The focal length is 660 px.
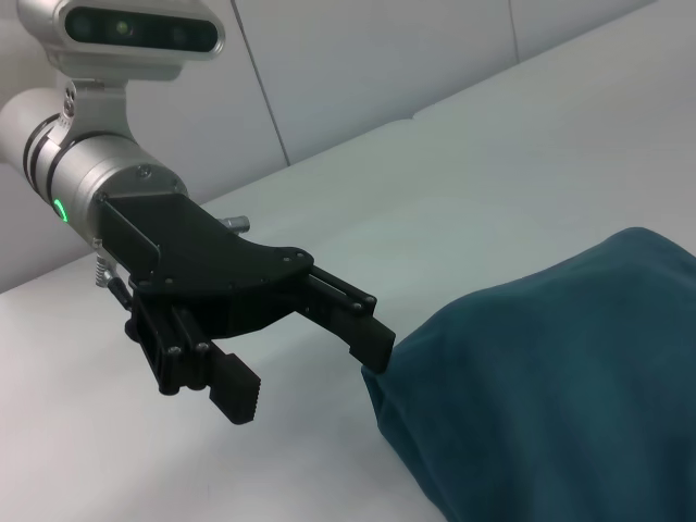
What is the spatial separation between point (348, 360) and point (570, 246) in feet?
0.65

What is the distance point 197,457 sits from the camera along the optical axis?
1.443 feet

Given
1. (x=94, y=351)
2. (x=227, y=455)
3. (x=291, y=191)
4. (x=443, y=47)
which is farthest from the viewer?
(x=443, y=47)

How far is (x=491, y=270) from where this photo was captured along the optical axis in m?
0.53

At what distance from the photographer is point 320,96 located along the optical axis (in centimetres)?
90.4

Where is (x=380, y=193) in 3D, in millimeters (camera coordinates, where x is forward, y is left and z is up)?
(729, -29, 79)

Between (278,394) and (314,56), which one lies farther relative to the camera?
(314,56)

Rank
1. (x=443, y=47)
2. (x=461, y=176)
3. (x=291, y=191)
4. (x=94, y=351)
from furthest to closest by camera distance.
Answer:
(x=443, y=47)
(x=291, y=191)
(x=461, y=176)
(x=94, y=351)

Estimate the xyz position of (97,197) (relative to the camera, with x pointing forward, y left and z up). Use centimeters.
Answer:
(34.2, 13.2, 3.4)

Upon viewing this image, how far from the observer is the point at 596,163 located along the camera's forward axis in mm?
632

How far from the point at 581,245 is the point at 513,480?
0.781 ft

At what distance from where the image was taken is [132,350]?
589mm

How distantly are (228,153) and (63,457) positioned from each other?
497mm

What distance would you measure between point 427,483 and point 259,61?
639 millimetres

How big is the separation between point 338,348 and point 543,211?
0.23 m

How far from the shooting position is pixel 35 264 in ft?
2.69

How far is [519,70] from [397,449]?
0.72 meters

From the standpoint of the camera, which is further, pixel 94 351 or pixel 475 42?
pixel 475 42

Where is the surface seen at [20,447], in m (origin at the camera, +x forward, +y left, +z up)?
(0.512, 0.257, -0.141)

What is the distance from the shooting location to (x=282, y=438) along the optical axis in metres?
0.43

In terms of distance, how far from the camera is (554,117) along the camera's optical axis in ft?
2.50

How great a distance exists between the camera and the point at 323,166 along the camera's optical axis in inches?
33.75

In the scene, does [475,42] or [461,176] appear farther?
[475,42]
